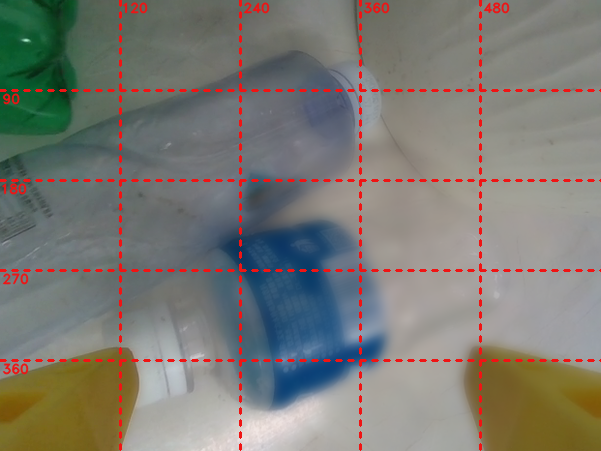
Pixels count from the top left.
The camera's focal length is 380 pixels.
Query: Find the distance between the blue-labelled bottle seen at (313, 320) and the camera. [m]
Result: Approximately 0.118 m.
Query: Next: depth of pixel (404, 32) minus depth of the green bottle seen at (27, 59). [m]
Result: Approximately 0.074 m.
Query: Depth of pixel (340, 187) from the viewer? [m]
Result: Approximately 0.198 m.
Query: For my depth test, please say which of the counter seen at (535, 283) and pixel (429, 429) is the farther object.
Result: The counter seen at (535, 283).
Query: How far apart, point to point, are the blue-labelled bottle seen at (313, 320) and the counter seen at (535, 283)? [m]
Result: Approximately 0.232 m.
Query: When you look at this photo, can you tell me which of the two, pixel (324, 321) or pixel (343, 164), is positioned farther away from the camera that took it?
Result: Pixel (343, 164).
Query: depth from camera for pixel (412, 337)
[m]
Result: Approximately 0.149 m.
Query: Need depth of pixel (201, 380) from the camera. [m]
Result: Approximately 0.165 m.
